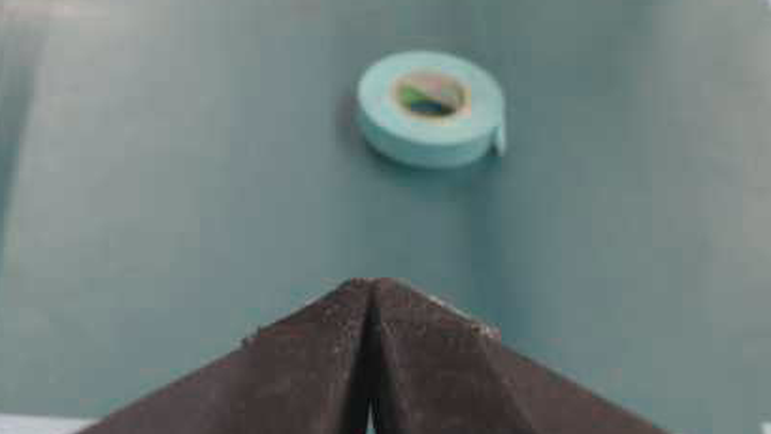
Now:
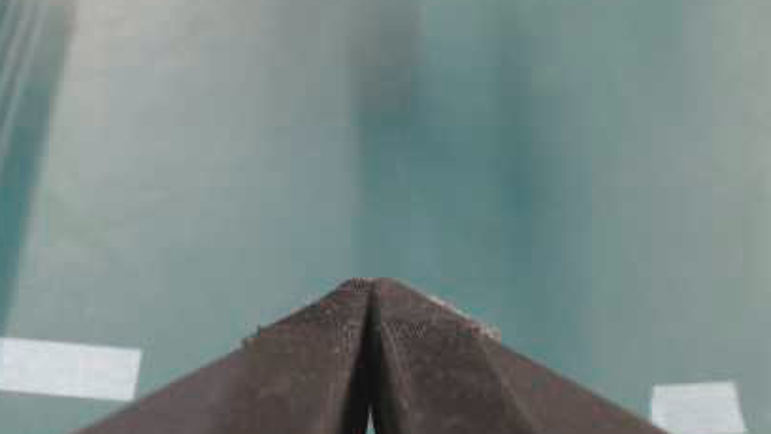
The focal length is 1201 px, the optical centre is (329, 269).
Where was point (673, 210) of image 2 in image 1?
[622, 263]
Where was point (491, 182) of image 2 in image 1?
[444, 240]
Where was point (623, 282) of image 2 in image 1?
[573, 337]
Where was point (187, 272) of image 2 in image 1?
[148, 340]
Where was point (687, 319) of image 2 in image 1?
[636, 373]
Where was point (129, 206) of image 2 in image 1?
[90, 275]
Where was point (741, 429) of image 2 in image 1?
out of view
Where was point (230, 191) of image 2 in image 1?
[190, 256]
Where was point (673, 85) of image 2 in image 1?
[621, 137]
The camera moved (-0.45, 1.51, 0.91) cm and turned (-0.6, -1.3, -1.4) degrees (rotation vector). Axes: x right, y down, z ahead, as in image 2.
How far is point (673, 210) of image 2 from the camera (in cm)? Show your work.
Match in image 1: (622, 263)
Lens distortion: small
Without the rotation = (622, 263) rotated by (0.6, 1.3, 1.4) degrees = (651, 258)
Shift in y = 258 − 210 = 48 px
Pixels from centre = 258 − 269 = -11 px
Depth = (focal length × move down − pixels from centre × move ahead) / shift = (1201 × 1.51 − (-11) × 0.91) / 48 = (1813.51 − (-10.01)) / 48 = 1823.52 / 48 = 38.0 cm
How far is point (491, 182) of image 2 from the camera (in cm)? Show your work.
Match in image 1: (444, 240)
Lens distortion: small
Without the rotation = (444, 240) rotated by (0.6, 1.3, 1.4) degrees = (472, 230)
Shift in y = 230 − 182 = 48 px
Pixels from centre = 230 − 269 = -39 px
Depth = (focal length × move down − pixels from centre × move ahead) / shift = (1201 × 1.51 − (-39) × 0.91) / 48 = (1813.51 − (-35.49)) / 48 = 1849 / 48 = 38.5 cm
